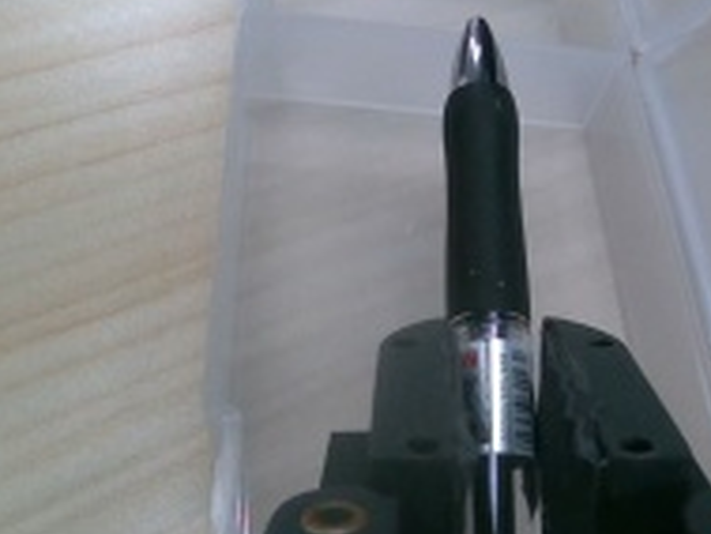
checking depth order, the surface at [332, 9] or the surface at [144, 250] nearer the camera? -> surface at [144, 250]
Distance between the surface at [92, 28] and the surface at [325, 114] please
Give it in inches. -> 1.9
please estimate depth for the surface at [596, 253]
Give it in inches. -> 5.9
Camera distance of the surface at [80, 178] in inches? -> 5.7
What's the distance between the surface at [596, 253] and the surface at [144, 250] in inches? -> 3.1
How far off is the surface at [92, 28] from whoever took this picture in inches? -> 6.6
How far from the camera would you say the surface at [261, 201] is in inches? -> 5.8
